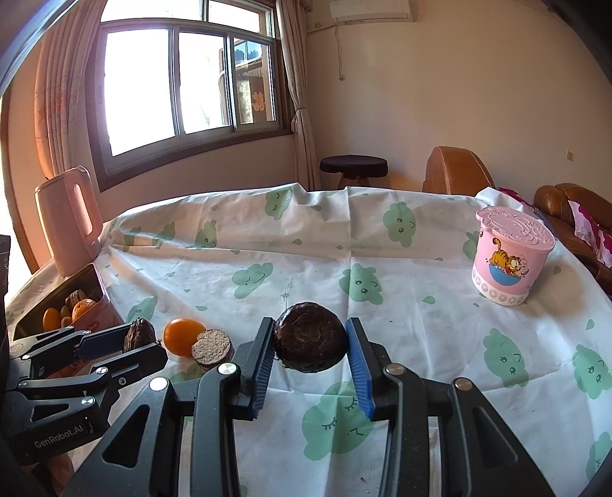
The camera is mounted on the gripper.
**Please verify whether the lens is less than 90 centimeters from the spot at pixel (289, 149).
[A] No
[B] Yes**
A

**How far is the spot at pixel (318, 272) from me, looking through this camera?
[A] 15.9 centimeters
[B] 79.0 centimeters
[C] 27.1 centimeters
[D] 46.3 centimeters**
C

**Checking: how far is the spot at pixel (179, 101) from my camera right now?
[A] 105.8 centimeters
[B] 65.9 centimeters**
A

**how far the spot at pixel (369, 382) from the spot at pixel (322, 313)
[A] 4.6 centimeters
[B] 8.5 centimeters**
A

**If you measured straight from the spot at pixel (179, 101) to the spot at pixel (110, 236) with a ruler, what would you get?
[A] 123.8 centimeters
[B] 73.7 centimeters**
A

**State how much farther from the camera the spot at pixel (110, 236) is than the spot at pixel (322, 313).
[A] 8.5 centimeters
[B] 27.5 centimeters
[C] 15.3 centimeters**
B

